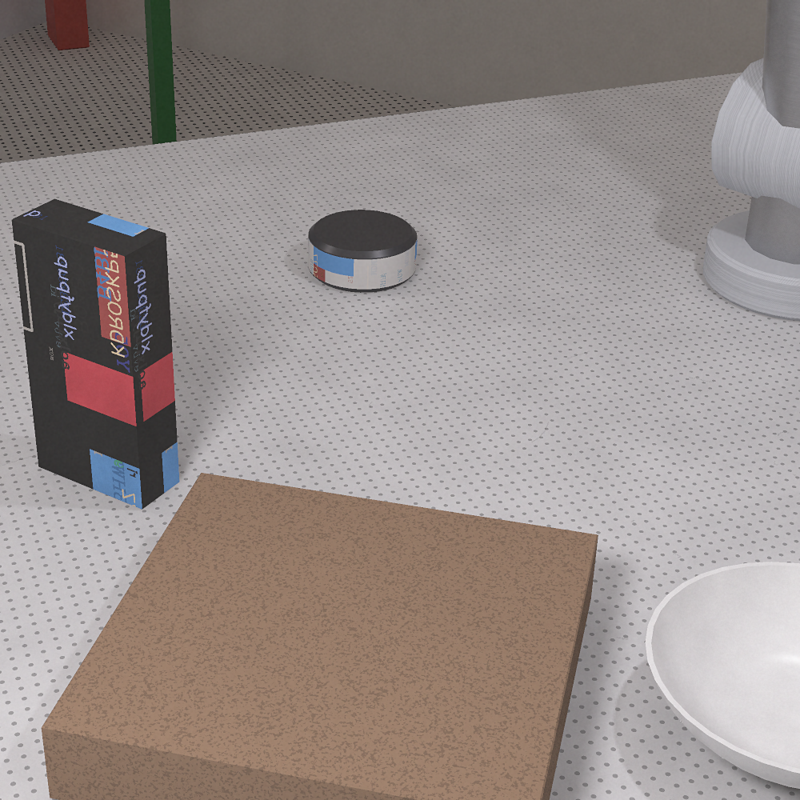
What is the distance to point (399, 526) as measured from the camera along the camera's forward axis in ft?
2.810

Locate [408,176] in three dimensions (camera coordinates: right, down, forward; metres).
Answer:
(0.008, -0.200, 1.396)

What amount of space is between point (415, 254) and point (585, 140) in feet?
1.127

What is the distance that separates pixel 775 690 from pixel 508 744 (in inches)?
6.98

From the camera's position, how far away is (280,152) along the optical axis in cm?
143.7

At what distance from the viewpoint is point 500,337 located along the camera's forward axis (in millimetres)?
1142

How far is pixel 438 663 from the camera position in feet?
2.490

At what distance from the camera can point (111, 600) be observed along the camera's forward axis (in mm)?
867

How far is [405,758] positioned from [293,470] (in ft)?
1.028

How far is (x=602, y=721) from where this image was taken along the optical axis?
0.794 m

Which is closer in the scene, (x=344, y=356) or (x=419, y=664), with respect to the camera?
(x=419, y=664)

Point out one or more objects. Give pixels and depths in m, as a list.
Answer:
- can [362, 250]: 1.181 m

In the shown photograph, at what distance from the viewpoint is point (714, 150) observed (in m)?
1.175

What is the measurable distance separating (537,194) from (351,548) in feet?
2.000

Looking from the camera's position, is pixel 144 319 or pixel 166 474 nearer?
pixel 144 319

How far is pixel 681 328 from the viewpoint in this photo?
3.813 ft

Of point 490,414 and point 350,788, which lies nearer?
point 350,788

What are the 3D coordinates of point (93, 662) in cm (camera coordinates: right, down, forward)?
(-14.8, 12.7, 75.3)
